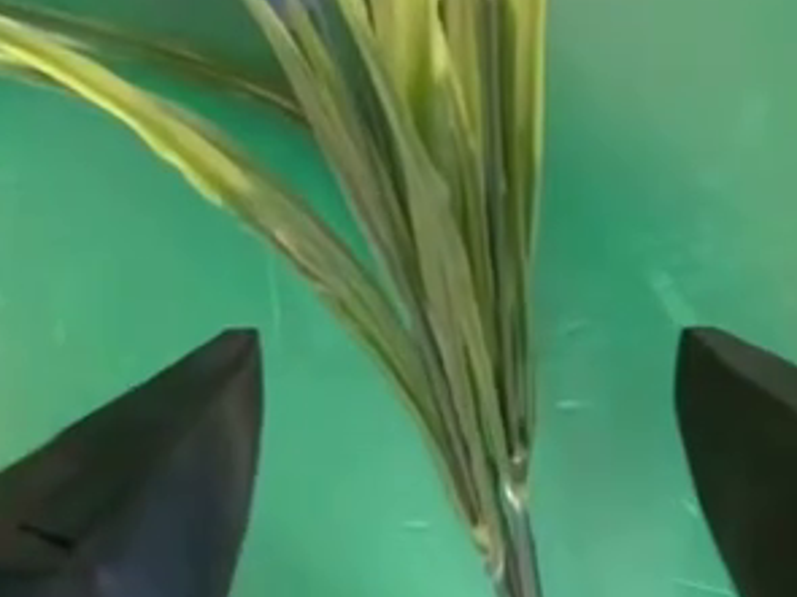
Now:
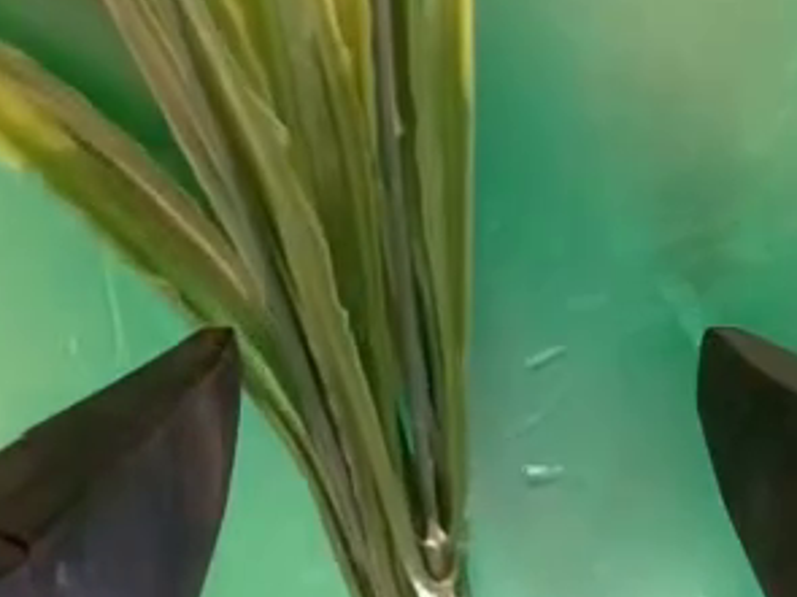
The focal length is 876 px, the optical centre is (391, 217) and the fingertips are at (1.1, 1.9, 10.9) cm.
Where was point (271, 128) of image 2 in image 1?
[435, 186]
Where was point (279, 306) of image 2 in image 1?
[406, 299]
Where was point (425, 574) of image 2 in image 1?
[511, 480]
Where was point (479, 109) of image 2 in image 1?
[543, 173]
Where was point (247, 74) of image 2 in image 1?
[417, 151]
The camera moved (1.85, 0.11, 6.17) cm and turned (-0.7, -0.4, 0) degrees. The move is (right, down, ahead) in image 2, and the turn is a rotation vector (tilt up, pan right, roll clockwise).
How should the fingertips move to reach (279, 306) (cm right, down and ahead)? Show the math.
Same point in image 1: (406, 299)
Lens distortion: small
Corrected for the turn = (406, 299) rotated by (0.7, 0.4, 0) degrees = (412, 288)
Disparity in x = 412 - 279 = 133 px
Pixels from centre = 412 - 391 = 21 px
Depth = (focal length × move right - pixels from centre × move ahead) / disparity = (876 × 1.85 - 21 × 6.17) / 133 = (1620.6 - 129.57) / 133 = 1491.03 / 133 = 11.2 cm
Right of the camera = (x - centre x) × depth / focal length = (279 - 391) × 11.2 / 876 = -1.4 cm
Down from the camera = (y - centre y) × depth / focal length = (306 - 217) × 11.2 / 876 = 1.1 cm
Offset = (right, down, depth) - fingertips = (-1.4, 1.1, 11.2) - (1.1, 1.9, 10.9) = (-2.5, -0.8, 0.3) cm
Would the fingertips close on that exact spot? maybe
